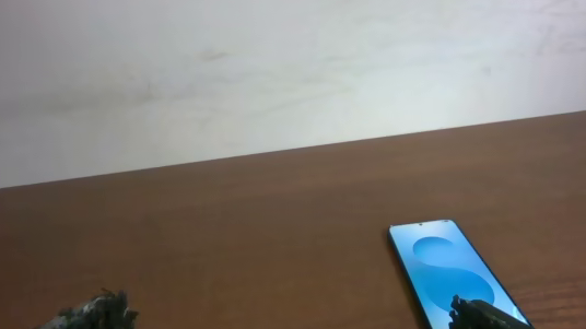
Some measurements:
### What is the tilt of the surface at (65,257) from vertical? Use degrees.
90

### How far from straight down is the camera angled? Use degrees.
64

